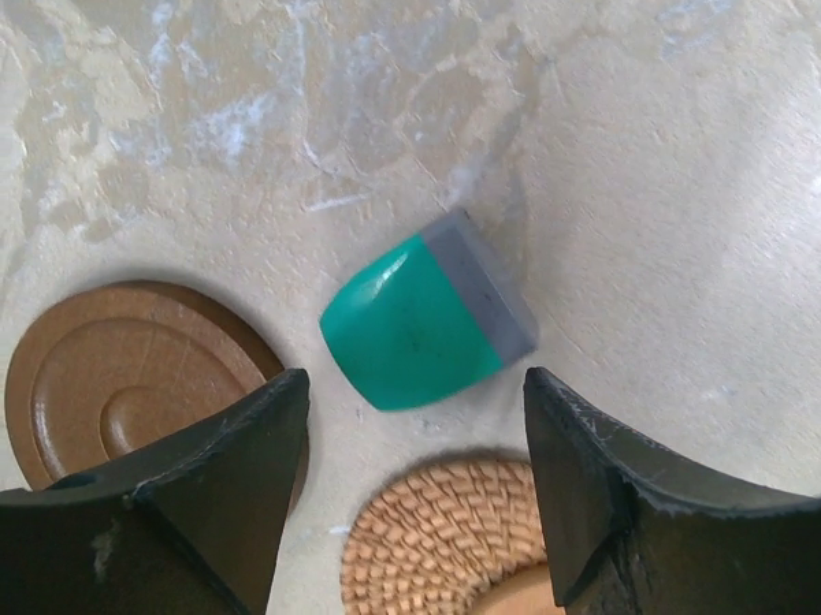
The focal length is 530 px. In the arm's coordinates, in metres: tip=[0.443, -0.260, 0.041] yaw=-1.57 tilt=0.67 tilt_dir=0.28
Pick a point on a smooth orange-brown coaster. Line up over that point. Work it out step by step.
Smooth orange-brown coaster: at (126, 362)
Where the gripper would land: (415, 381)
Offset right in the image ~ -0.100 m
Offset up in the image ~ -0.005 m (measured parallel to the ground, though from here the point appears above the landing spot)
Image right, in the arm's axes = (cos(yaw), sin(yaw)) = (cos(-1.57), sin(-1.57)) = (0.001, -1.000)
Image up, in the arm's axes = (-sin(yaw), cos(yaw)) = (1.000, 0.001)
Move = offset right * image right + offset up * image up = -0.100 * (0.001, -1.000) + (-0.005) * (1.000, 0.001) = (-0.005, 0.100) m
Target = tip + move = (0.443, -0.260) + (-0.005, 0.100) = (0.438, -0.160) m
Distance to move = sqrt((-0.005)**2 + 0.100**2) = 0.100 m
Already lined up (within 0.02 m)? 0.100 >= 0.02, so no
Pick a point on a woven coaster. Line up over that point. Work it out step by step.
Woven coaster: at (452, 529)
Where the gripper would land: (415, 381)
Offset right in the image ~ 0.008 m
Offset up in the image ~ -0.057 m
Image right, in the arm's axes = (cos(yaw), sin(yaw)) = (cos(-1.57), sin(-1.57)) = (0.001, -1.000)
Image up, in the arm's axes = (-sin(yaw), cos(yaw)) = (1.000, 0.001)
Move = offset right * image right + offset up * image up = 0.008 * (0.001, -1.000) + (-0.057) * (1.000, 0.001) = (-0.057, -0.008) m
Target = tip + move = (0.443, -0.260) + (-0.057, -0.008) = (0.386, -0.268) m
Distance to move = sqrt((-0.057)**2 + (-0.008)**2) = 0.058 m
Already lined up (within 0.02 m)? 0.058 >= 0.02, so no
